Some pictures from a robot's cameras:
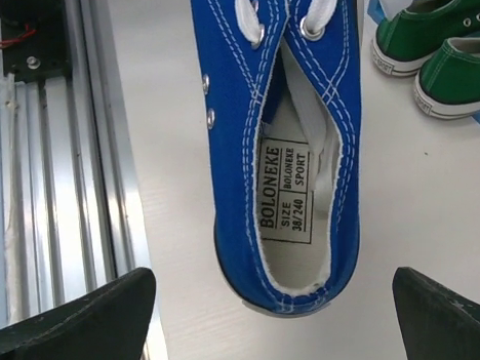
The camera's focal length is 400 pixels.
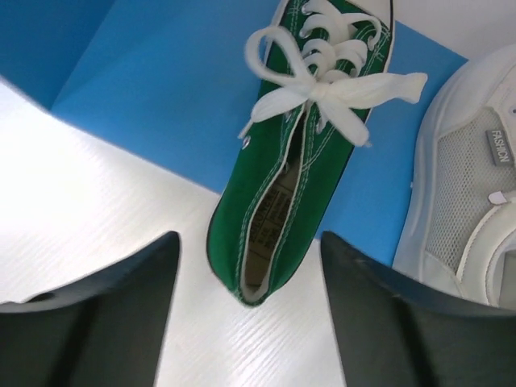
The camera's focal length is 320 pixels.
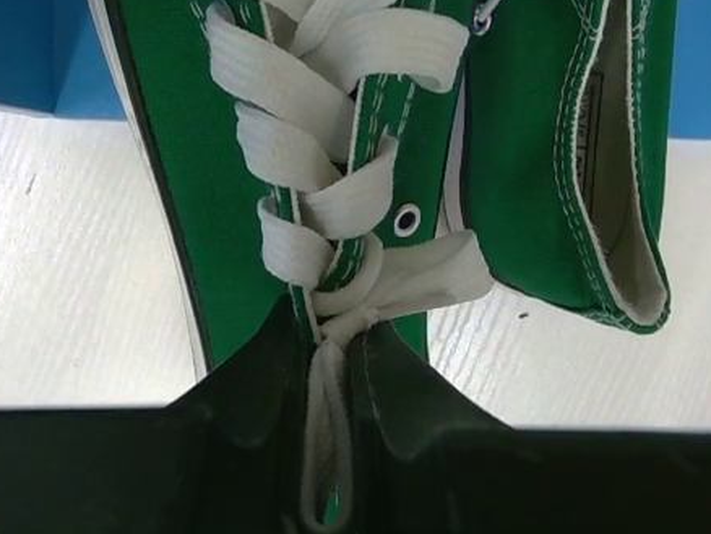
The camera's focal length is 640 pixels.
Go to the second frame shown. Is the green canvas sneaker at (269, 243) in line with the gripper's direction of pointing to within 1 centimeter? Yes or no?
no

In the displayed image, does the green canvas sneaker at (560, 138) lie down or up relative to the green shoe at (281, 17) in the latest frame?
down

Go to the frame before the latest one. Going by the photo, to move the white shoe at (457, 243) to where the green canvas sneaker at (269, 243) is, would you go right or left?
left

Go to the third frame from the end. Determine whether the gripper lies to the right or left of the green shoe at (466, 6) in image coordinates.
left

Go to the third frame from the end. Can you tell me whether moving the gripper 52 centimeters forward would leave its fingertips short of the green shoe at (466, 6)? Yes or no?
no

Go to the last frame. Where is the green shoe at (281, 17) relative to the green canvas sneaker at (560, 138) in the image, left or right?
left

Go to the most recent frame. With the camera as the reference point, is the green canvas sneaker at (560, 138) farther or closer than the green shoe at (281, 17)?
farther

